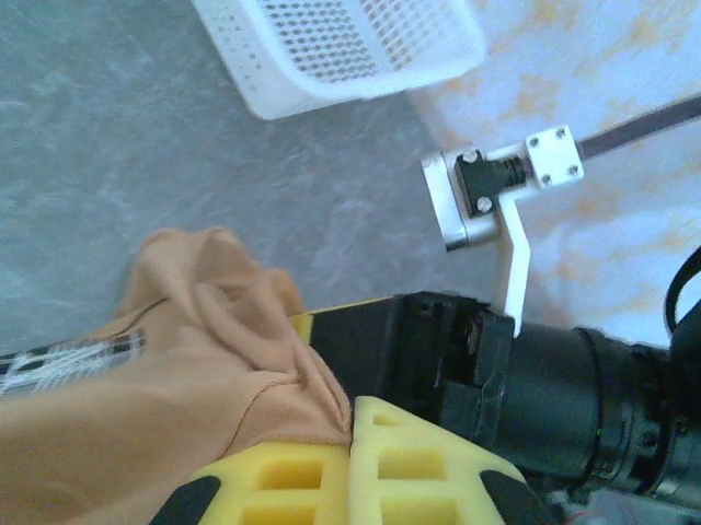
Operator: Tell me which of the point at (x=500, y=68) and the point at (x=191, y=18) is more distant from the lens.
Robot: the point at (x=500, y=68)
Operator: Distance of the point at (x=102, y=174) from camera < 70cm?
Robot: yes
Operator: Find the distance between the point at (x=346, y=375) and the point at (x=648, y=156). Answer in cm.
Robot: around 44.3cm
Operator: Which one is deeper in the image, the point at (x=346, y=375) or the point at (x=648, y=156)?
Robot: the point at (x=648, y=156)
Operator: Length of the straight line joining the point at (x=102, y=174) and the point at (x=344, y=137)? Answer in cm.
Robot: around 22.5cm
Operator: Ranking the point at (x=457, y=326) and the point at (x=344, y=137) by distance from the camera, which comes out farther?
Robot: the point at (x=344, y=137)
